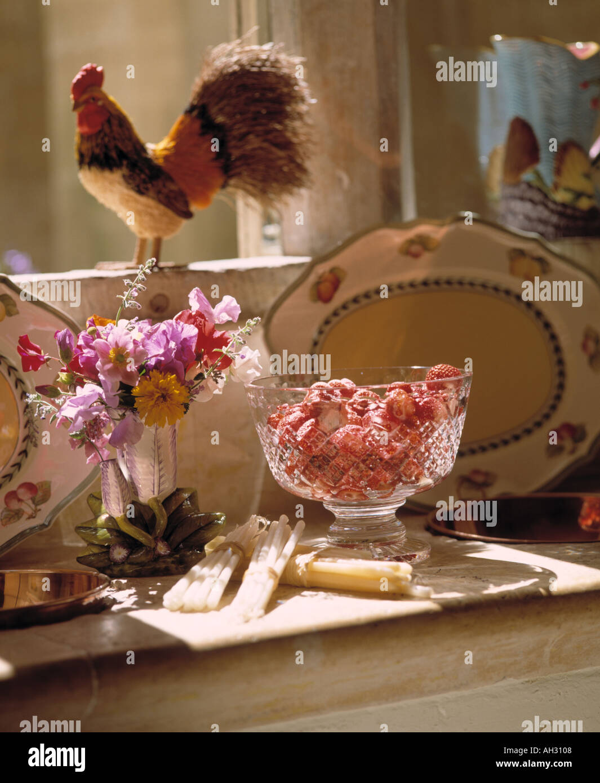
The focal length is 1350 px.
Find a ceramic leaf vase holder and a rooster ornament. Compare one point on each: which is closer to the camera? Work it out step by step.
Ceramic leaf vase holder: at (146, 514), depth ≈ 118.7 cm
Rooster ornament: at (200, 142), depth ≈ 137.3 cm
Compare the depths: 118.7 < 137.3
Closer to the camera: ceramic leaf vase holder
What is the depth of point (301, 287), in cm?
138.7
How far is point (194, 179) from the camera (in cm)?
138.0
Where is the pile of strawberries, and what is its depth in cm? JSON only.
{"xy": [367, 437], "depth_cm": 114.2}
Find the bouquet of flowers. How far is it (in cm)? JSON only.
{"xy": [142, 419], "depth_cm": 115.6}
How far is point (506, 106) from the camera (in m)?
1.60
